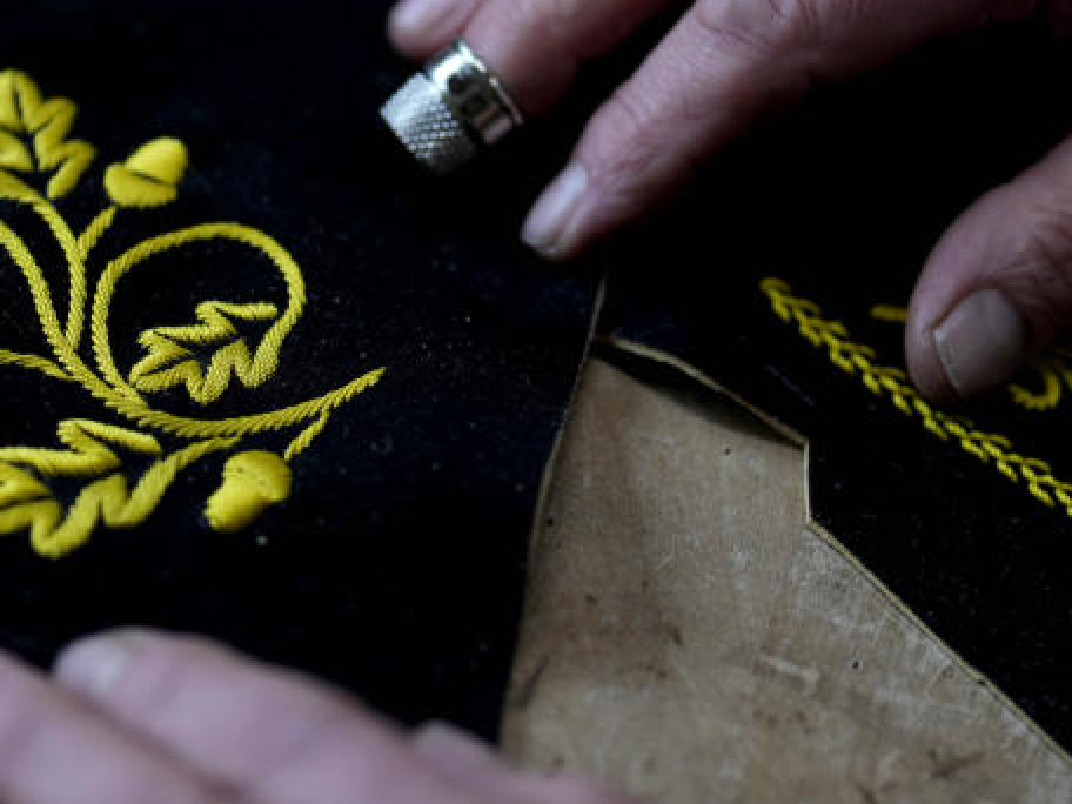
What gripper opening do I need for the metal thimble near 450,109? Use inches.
0.7 inches
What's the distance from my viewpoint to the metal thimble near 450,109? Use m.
0.329 metres
